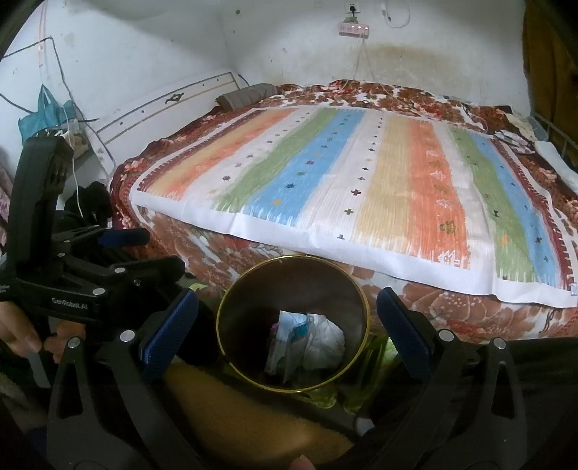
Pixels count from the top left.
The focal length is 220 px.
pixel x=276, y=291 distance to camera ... 471 mm
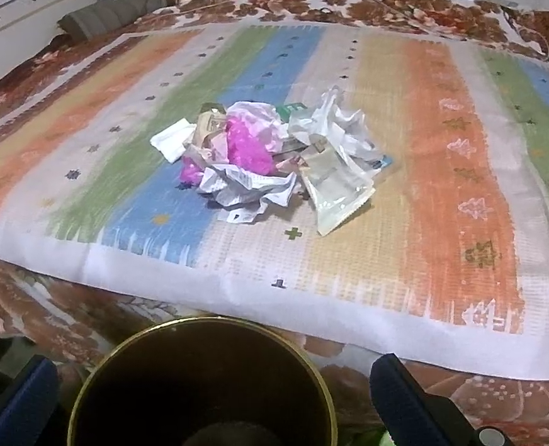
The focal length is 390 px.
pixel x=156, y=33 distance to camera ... 1044 mm
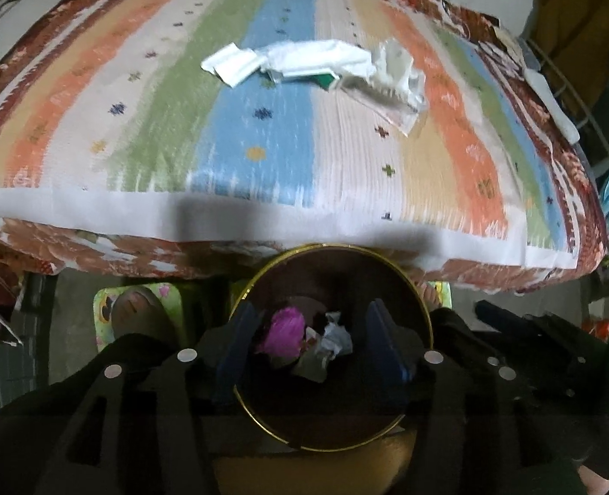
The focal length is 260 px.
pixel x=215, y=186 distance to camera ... 233 mm
